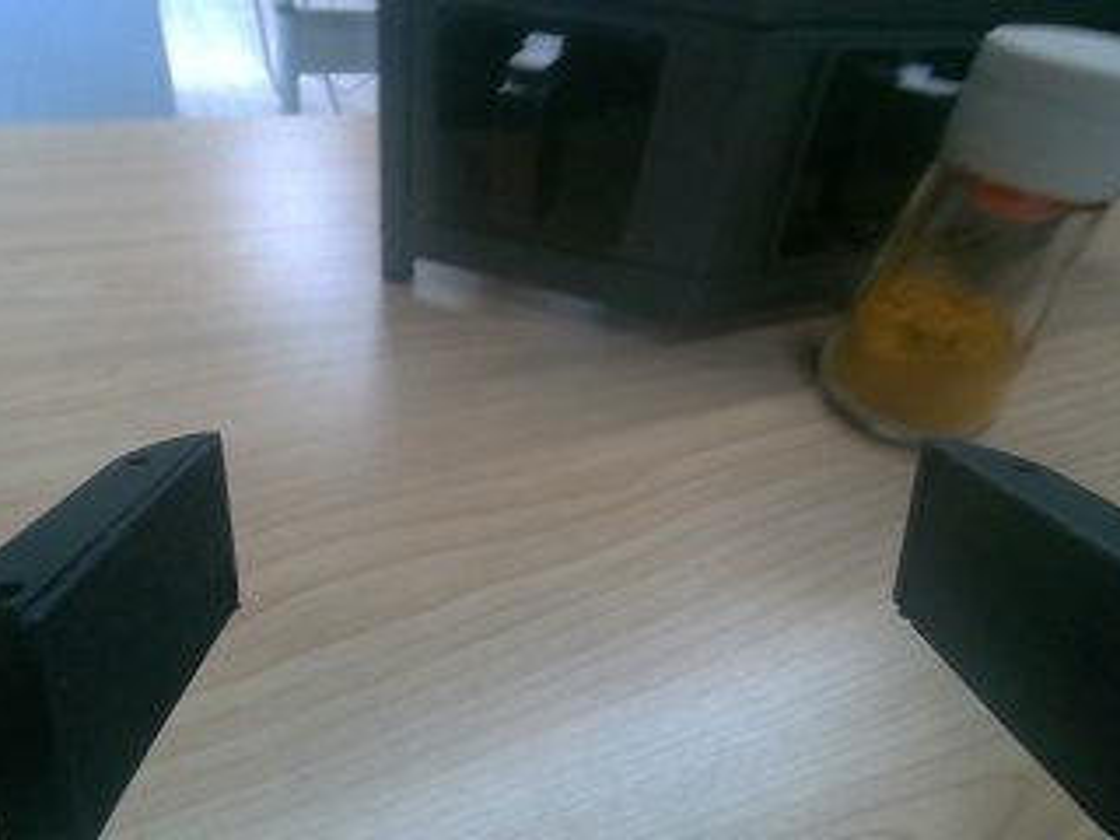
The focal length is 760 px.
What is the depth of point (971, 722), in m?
0.204
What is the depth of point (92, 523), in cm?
7.2
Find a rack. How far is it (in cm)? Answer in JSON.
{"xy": [635, 159], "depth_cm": 27.3}
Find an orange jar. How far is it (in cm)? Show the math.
Location: (988, 246)
Endpoints: (925, 178), (1070, 270)
Size in the image = sqrt((1070 - 925)^2 + (270 - 178)^2) = 172 px
Physical size: about 5.5 cm
Depth = focal length * physical size / size in the image = 760 * 5.5 / 172 = 24.3 cm
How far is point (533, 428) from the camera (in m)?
0.277
